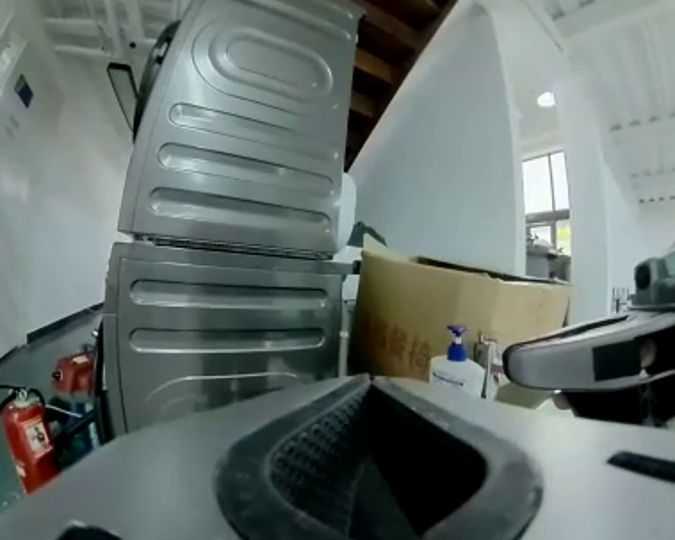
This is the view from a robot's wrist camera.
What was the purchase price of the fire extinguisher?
The photo cannot tell.
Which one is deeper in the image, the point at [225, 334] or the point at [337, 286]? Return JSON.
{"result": "point at [337, 286]"}
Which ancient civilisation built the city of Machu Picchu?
The Inca civilisation.
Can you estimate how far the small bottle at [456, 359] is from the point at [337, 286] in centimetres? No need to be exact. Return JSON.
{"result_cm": 34}
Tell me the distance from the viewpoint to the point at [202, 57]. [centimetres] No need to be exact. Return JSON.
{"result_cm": 46}
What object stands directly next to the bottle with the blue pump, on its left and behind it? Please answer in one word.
Box
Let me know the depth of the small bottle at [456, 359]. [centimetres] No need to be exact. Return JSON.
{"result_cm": 37}
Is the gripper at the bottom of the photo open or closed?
It appears to be closed.
